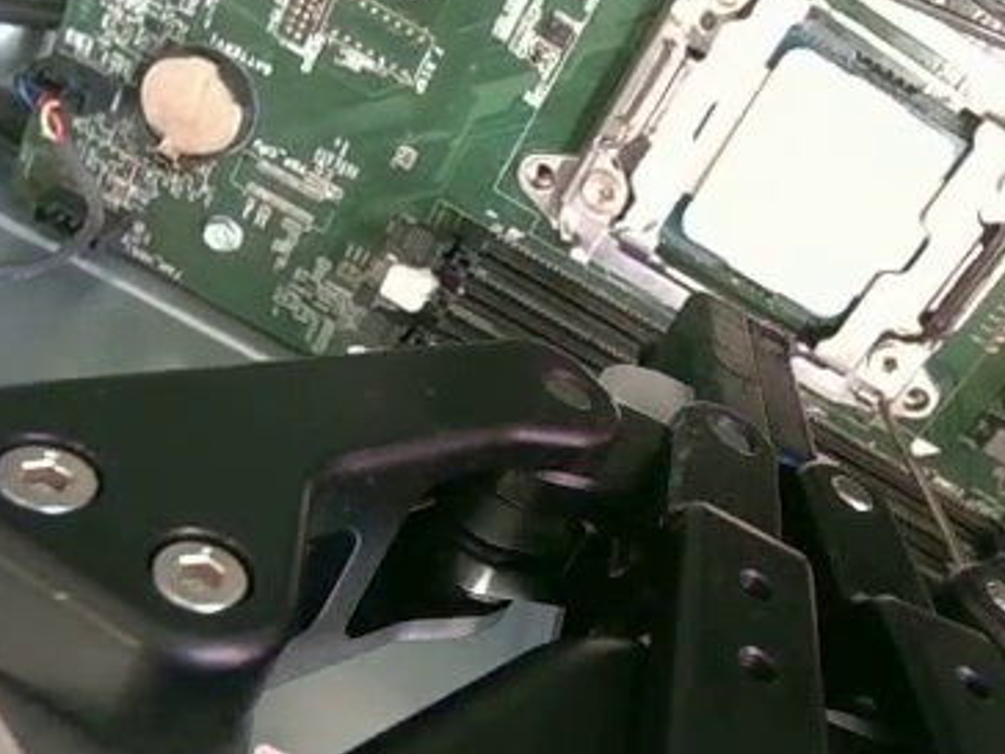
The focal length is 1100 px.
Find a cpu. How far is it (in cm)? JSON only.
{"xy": [832, 172], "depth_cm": 21.5}
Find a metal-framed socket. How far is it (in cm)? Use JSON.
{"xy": [594, 172], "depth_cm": 22.0}
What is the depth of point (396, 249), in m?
0.23
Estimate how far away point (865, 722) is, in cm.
9.4
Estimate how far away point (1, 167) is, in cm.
23.9
